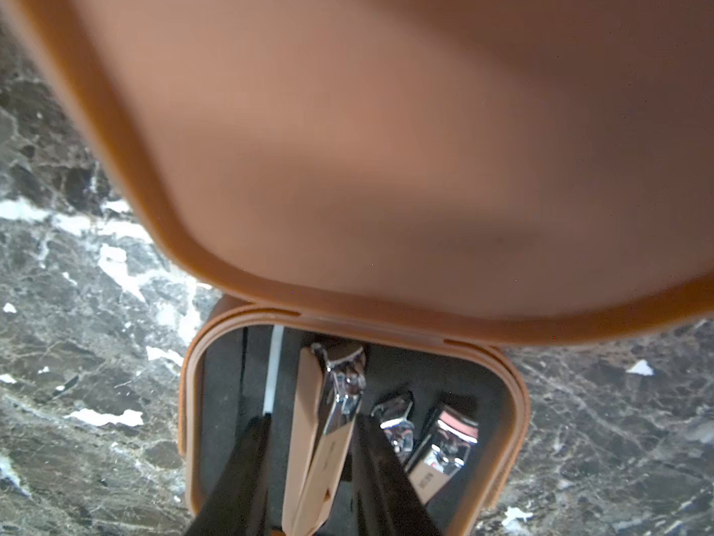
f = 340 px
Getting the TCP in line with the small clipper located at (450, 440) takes forty-four millimetres to the right and thirteen millimetres down.
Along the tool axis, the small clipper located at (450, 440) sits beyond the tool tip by eight millimetres.
